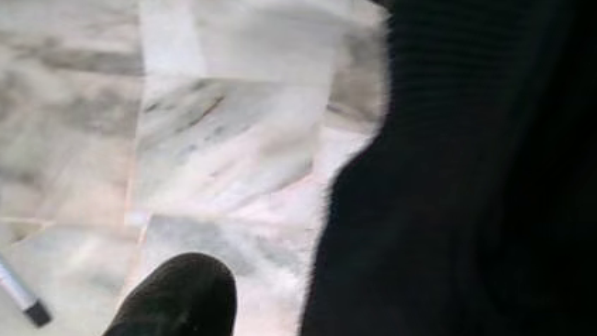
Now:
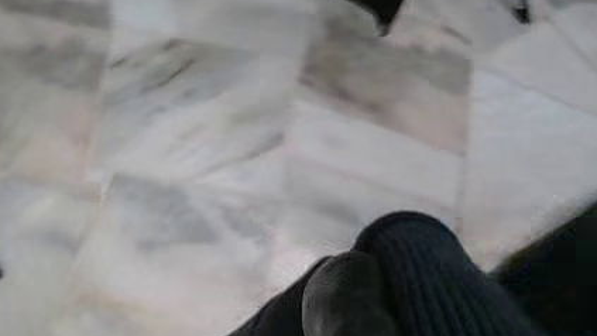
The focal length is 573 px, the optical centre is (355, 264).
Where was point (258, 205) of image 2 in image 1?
[292, 234]
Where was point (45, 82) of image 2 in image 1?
[85, 132]
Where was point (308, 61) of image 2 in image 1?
[333, 89]
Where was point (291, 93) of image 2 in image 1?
[319, 121]
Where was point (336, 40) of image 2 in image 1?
[360, 65]
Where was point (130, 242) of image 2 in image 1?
hidden
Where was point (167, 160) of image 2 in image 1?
[201, 196]
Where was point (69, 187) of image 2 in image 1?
[110, 230]
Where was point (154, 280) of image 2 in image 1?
hidden
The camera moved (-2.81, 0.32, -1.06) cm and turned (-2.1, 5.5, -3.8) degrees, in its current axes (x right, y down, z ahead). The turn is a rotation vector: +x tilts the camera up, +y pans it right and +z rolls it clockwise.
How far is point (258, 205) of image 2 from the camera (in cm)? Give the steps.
In image 1: (292, 234)
Lens distortion: small
Without the rotation = (292, 234) rotated by (2.1, -5.5, 3.8) degrees = (238, 206)
Disparity in x = 238 − 258 = -20 px
Pixels from centre = 238 − 355 = -117 px
Depth = (focal length × move right − pixels from centre × move ahead) ÷ disparity = (573 × (-2.81) − (-117) × (-1.06)) ÷ (-20) = (-1610.13 − 124.02) ÷ (-20) = -1734.15 ÷ (-20) = 86.7 cm
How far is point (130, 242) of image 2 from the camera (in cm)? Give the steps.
In image 1: hidden, so can't triangulate
Estimated depth ≈ 82.8 cm
